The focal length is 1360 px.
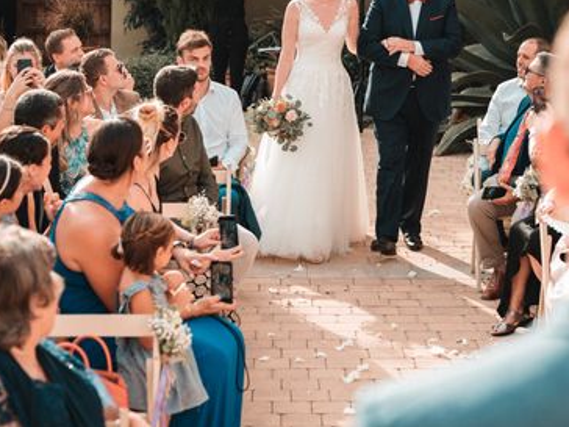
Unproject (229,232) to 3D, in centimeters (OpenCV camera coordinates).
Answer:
(-24, 8, 601)

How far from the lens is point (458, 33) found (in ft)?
29.1

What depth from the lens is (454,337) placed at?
724cm

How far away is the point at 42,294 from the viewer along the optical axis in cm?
320

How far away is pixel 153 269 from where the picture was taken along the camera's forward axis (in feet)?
15.3

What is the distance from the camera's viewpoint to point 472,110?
44.2 feet

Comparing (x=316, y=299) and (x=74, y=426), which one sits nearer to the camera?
(x=74, y=426)

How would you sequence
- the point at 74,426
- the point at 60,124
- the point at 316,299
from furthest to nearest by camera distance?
the point at 316,299, the point at 60,124, the point at 74,426

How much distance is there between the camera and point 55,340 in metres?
4.61

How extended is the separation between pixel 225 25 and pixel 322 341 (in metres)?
8.85

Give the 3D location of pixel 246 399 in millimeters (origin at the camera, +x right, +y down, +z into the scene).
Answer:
(-174, 851, 6259)

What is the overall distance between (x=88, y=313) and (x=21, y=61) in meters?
3.94

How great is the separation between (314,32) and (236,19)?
6.79 meters

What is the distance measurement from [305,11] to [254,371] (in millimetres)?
3036

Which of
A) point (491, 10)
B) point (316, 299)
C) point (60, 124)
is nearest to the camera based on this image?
point (60, 124)

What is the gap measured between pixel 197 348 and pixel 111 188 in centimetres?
67

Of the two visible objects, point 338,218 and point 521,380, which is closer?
point 521,380

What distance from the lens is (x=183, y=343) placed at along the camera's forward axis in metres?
4.40

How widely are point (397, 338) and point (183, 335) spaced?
294 cm

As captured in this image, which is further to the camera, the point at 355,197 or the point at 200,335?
the point at 355,197

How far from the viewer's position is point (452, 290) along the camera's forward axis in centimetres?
817

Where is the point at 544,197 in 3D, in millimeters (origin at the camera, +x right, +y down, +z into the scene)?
(1283, -76, 6646)

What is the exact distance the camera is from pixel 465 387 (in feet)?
3.56
